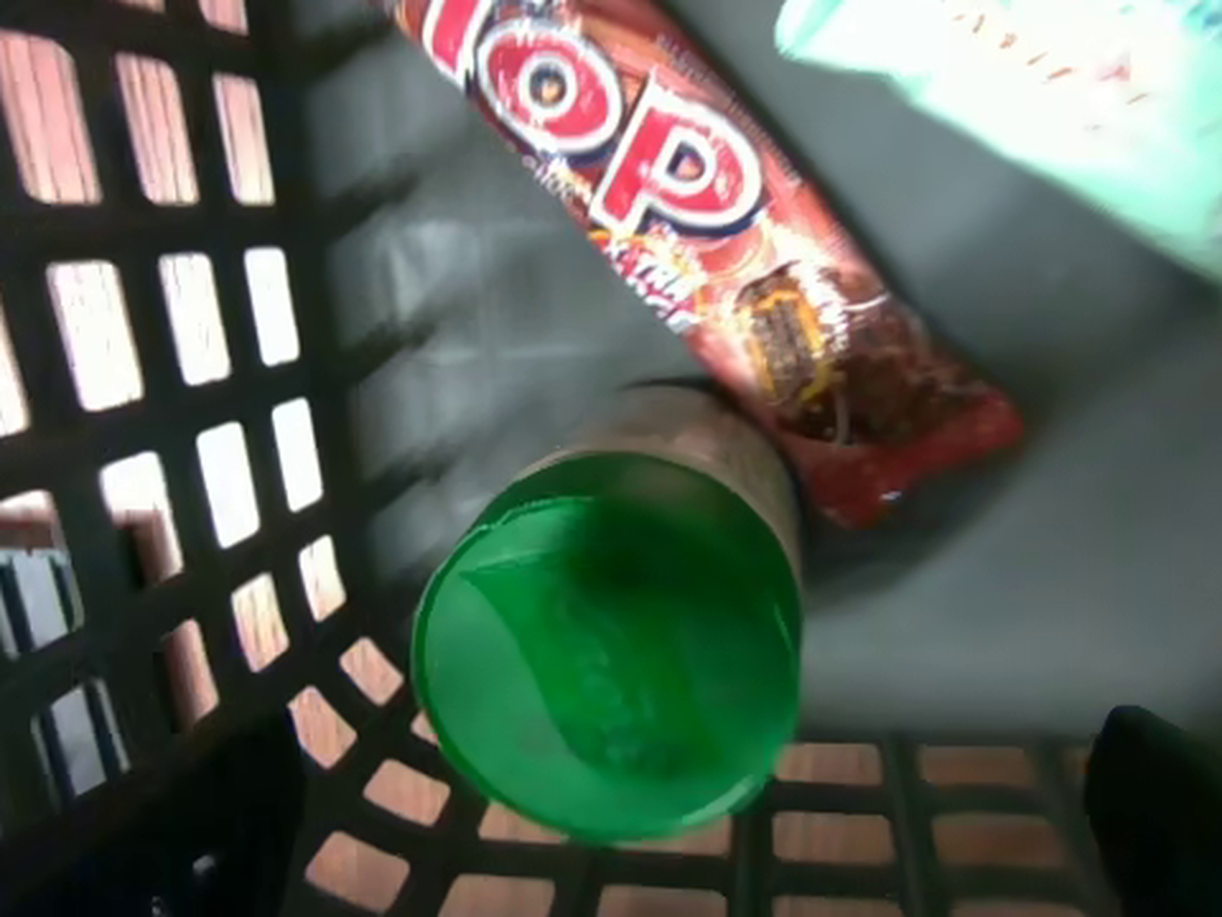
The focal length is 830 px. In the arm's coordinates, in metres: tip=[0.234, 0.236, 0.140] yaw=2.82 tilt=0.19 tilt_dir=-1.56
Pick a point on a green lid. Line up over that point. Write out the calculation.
Green lid: pixel (609, 645)
Spot straight below the gripper: (697, 605)
Gap right in the image ≈ -0.014 m
Gap up in the image ≈ -0.008 m
Image right, in the arm's axes = (cos(yaw), sin(yaw)) = (cos(2.82), sin(2.82)) = (-0.949, 0.316)
Image up, in the arm's axes = (-sin(yaw), cos(yaw)) = (-0.316, -0.949)
Move = gap right × image right + gap up × image up = -0.014 × (-0.949, 0.316) + (-0.008) × (-0.316, -0.949) = (0.016, 0.003) m
New position = tip + move = (0.234, 0.236) + (0.016, 0.003) = (0.250, 0.239) m
Distance to move = √(0.016² + 0.003²) = 0.016 m
Lined up before the move (within 0.02 m)? 0.016 < 0.02, so yes
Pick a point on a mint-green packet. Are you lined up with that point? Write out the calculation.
Mint-green packet: pixel (1141, 115)
Spot straight below the gripper: (697, 605)
Gap right in the image ≈ 0.083 m
Gap up in the image ≈ 0.082 m
Image right, in the arm's axes = (cos(yaw), sin(yaw)) = (cos(2.82), sin(2.82)) = (-0.949, 0.316)
Image up, in the arm's axes = (-sin(yaw), cos(yaw)) = (-0.316, -0.949)
Move = gap right × image right + gap up × image up = 0.083 × (-0.949, 0.316) + 0.082 × (-0.316, -0.949) = (-0.105, -0.052) m
New position = tip + move = (0.234, 0.236) + (-0.105, -0.052) = (0.129, 0.184) m
Distance to move = √((-0.105)² + (-0.052)²) = 0.117 m
Lined up (within 0.02 m)? 0.117 ≥ 0.02, so no
